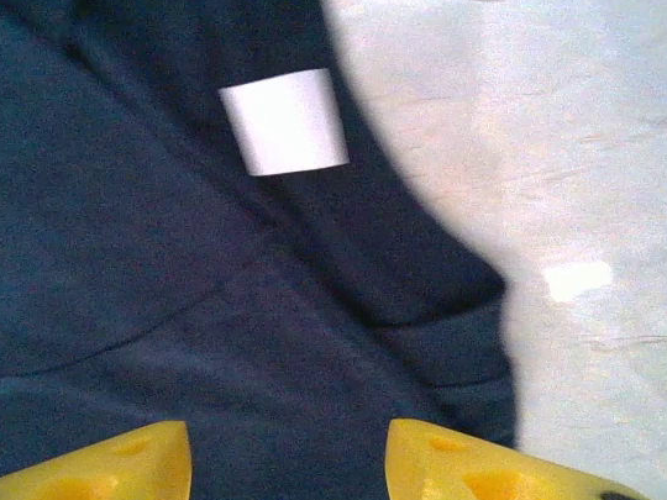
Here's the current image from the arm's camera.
Relative to my fingers, the navy cloth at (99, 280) is on my left.
Along the tool axis, the navy cloth sits beyond the tool tip by 3.1 in.
For the fingertips to be even with the white label, the arm must advance 2.7 in.
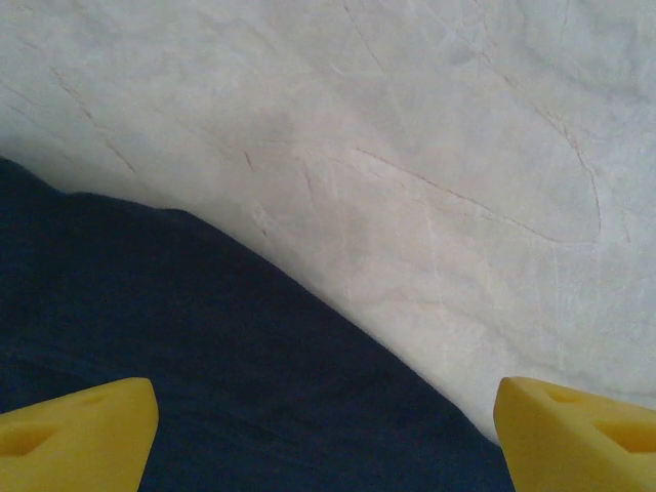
Relative to my fingers, the navy cloth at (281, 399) is on my left.
Along the tool axis, the navy cloth sits beyond the tool tip by 2.1 in.
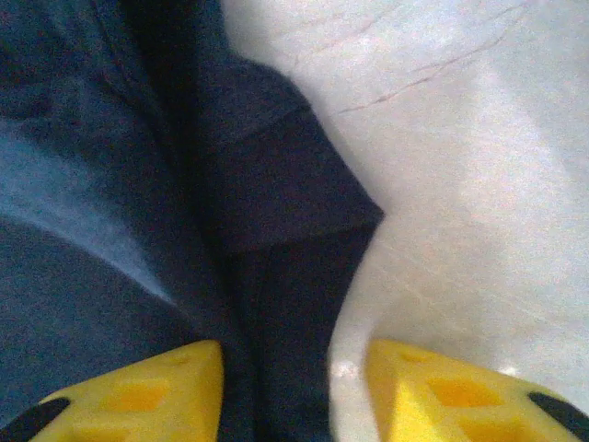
Relative to my fingers, the navy cloth at (182, 206) is on my left.
Along the tool axis, the navy cloth at (182, 206) sits beyond the tool tip by 0.2 in.
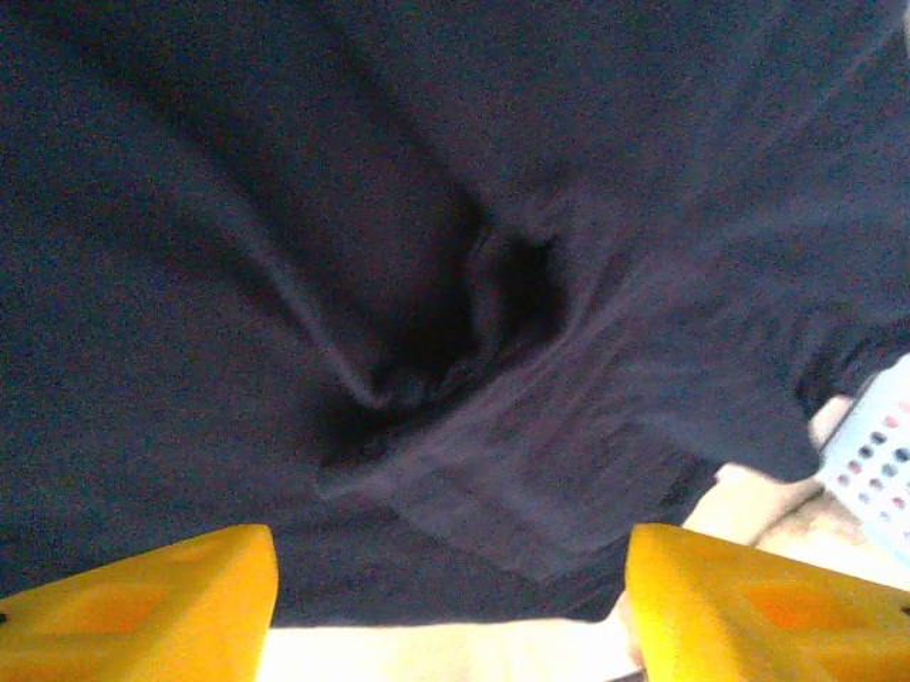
Along the tool axis, the navy cloth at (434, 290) sits beyond the tool tip by 2.5 in.
